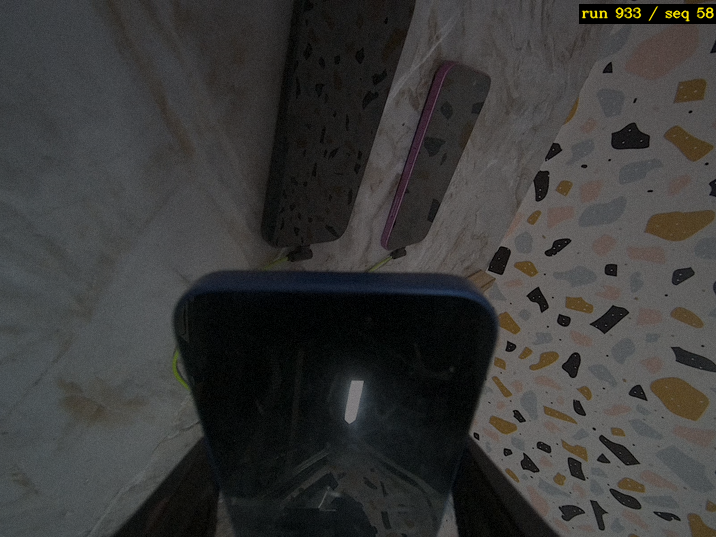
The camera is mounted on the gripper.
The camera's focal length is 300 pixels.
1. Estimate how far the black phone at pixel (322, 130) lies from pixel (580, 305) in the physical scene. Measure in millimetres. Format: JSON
{"estimate_mm": 572}
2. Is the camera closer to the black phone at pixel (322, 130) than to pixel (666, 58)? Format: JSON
{"estimate": true}
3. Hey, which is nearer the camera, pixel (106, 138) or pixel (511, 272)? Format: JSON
{"estimate": "pixel (106, 138)"}
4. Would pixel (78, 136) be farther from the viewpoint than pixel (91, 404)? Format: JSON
{"estimate": false}
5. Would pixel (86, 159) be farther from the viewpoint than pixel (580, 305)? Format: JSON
{"estimate": false}
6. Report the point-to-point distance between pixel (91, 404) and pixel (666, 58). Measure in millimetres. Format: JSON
{"estimate_mm": 679}
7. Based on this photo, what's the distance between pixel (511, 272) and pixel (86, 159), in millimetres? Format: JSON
{"estimate_mm": 655}
